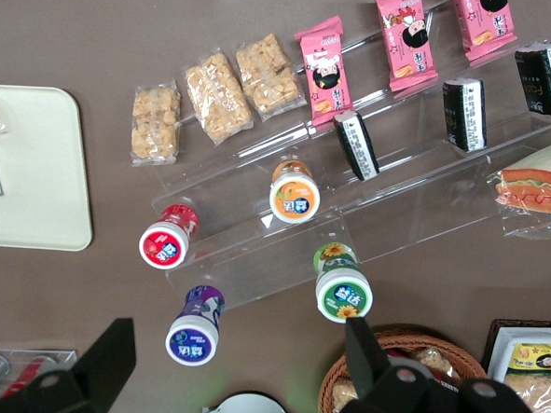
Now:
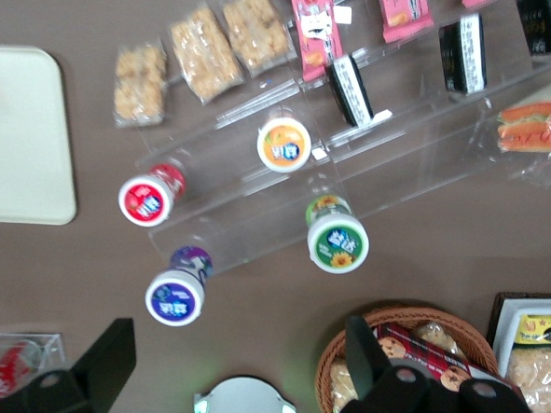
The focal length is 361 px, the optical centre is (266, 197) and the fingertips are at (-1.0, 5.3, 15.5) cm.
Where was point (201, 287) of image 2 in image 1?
[216, 330]
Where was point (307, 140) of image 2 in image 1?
[316, 194]
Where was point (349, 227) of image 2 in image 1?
[354, 284]
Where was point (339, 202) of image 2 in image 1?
[345, 251]
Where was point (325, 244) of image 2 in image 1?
[332, 298]
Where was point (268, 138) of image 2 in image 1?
[280, 193]
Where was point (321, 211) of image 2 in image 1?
[328, 260]
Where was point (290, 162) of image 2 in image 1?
[300, 215]
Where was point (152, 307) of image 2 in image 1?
[171, 349]
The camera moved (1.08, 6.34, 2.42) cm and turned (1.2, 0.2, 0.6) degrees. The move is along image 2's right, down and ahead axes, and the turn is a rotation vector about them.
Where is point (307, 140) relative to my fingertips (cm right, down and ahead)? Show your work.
In image 1: (316, 194)
Lens distortion: small
Corrected for the turn = (316, 194) rotated by (-1.2, -0.2, -0.6) degrees = (315, 201)
Shift in y = 201 - 140 = 61 px
Pixels from centre = 201 - 197 = 4 px
Depth = (focal length × move down - pixels from centre × move ahead) / shift = (361 × 6.34 - 4 × 2.42) / 61 = (2288.74 - 9.68) / 61 = 2279.06 / 61 = 37.4 cm
Right of the camera = (x - centre x) × depth / focal length = (307 - 266) × 37.4 / 361 = 4.2 cm
Down from the camera = (y - centre y) × depth / focal length = (140 - 197) × 37.4 / 361 = -5.9 cm
From the fingertips = (right, down, depth) - fingertips = (4.2, -5.9, 37.4) - (-1.0, 5.3, 15.5) = (5.2, -11.2, 21.9) cm
Between the fingers? no
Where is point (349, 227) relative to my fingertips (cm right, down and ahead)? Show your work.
In image 1: (354, 284)
Lens distortion: small
Corrected for the turn = (354, 284) rotated by (-1.2, -0.2, -0.6) degrees = (354, 291)
Shift in y = 291 - 227 = 64 px
Pixels from centre = 291 - 197 = 94 px
Depth = (focal length × move down - pixels from centre × move ahead) / shift = (361 × 6.34 - 94 × 2.42) / 64 = (2288.74 - 227.48) / 64 = 2061.26 / 64 = 32.2 cm
Right of the camera = (x - centre x) × depth / focal length = (349 - 266) × 32.2 / 361 = 7.4 cm
Down from the camera = (y - centre y) × depth / focal length = (227 - 197) × 32.2 / 361 = 2.7 cm
From the fingertips = (right, down, depth) - fingertips = (7.4, 2.7, 32.2) - (-1.0, 5.3, 15.5) = (8.4, -2.6, 16.7) cm
Between the fingers? no
